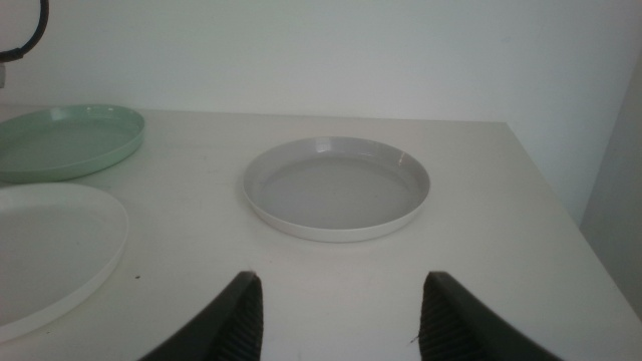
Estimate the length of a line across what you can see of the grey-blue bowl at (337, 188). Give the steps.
True size ≈ 18.1 cm
Edge pixels: (244, 189), (429, 189)
Apparent size = 429 - 244 = 185 px
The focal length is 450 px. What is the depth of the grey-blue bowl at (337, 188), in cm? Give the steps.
Distance = focal length × true size / apparent size = 450 × 18.1 / 185 = 44.0 cm
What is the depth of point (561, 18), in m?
0.55
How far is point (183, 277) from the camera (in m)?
0.35
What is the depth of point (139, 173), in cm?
50.3
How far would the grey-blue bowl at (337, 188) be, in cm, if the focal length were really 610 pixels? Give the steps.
Distance = focal length × true size / apparent size = 610 × 18.1 / 185 = 59.7 cm
